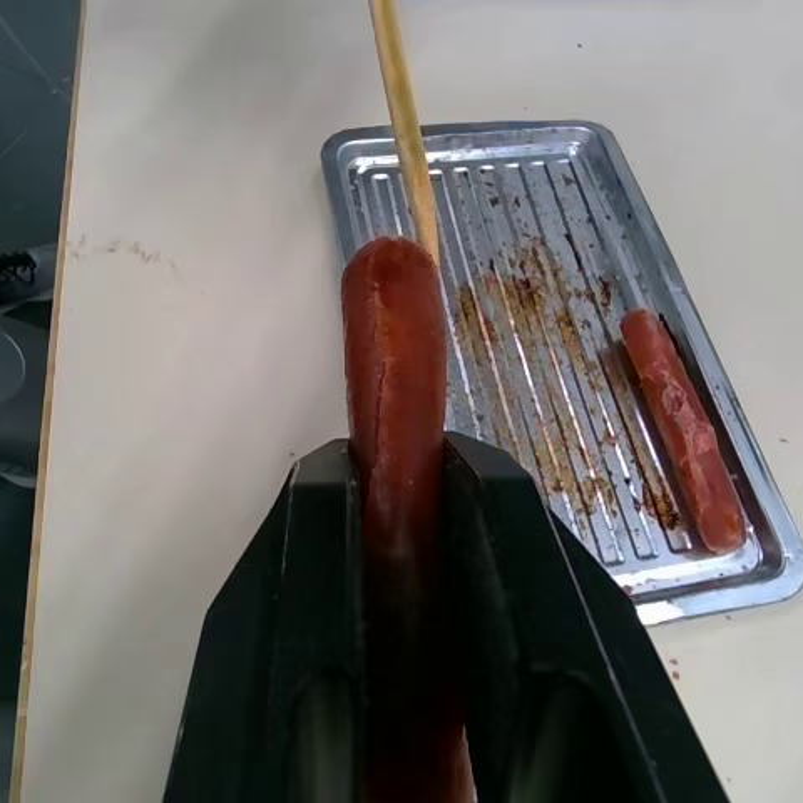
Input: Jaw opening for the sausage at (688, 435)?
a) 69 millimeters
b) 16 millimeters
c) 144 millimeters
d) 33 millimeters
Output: b
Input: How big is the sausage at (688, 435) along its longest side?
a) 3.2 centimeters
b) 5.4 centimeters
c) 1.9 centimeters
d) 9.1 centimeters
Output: d
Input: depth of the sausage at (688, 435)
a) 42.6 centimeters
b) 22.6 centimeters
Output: b
